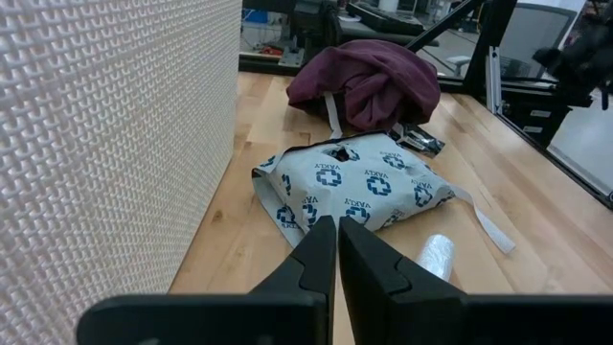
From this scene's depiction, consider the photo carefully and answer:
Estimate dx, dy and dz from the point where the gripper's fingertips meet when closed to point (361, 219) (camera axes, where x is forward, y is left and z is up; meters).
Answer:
(0.171, -0.037, -0.020)

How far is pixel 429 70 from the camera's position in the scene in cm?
53.3

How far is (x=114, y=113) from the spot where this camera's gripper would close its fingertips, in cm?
10.9

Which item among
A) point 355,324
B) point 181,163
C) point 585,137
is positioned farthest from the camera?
point 585,137

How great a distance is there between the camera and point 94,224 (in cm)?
13.3

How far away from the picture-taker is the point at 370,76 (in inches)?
19.73

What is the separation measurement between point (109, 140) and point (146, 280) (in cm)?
10.5

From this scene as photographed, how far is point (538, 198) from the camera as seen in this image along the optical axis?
16.75 inches

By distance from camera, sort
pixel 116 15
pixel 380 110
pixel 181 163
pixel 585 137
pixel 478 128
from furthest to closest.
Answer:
pixel 585 137, pixel 478 128, pixel 380 110, pixel 181 163, pixel 116 15

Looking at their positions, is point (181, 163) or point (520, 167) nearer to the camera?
point (181, 163)

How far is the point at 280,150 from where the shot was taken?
46.2cm

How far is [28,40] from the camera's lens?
8.7cm

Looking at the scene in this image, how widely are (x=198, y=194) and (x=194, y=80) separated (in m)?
0.108

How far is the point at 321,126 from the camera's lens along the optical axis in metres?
0.554

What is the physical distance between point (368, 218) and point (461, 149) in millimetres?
332

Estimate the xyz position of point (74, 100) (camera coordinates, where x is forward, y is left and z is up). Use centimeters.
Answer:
(10.9, 8.3, 2.7)

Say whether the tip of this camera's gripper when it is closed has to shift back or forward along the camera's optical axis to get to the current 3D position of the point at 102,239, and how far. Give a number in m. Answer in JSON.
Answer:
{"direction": "forward", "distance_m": 0.032}

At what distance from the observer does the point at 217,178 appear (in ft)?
1.169

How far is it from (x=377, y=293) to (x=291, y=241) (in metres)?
0.241

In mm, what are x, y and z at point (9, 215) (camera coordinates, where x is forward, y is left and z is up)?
(91, 89, -11)

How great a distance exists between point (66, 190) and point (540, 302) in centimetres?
14.0

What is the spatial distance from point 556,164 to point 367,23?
0.886 metres

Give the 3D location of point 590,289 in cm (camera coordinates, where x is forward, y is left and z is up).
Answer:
(29.5, -27.0, -10.9)

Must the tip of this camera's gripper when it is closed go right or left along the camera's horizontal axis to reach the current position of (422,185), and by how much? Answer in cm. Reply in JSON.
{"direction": "right", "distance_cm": 11.1}

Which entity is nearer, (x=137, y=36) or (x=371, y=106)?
(x=137, y=36)

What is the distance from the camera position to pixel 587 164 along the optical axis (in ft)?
7.551

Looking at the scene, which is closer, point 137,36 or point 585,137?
point 137,36
